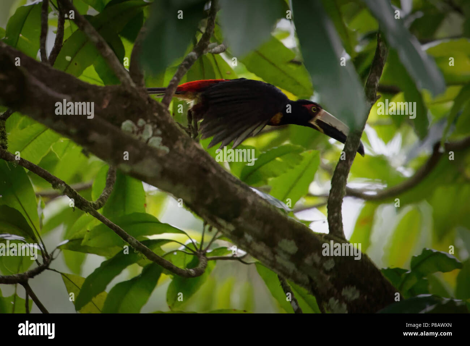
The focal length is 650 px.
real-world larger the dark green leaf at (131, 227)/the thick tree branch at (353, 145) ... thick tree branch
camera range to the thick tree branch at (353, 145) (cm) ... 92.6
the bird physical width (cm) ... 11.9
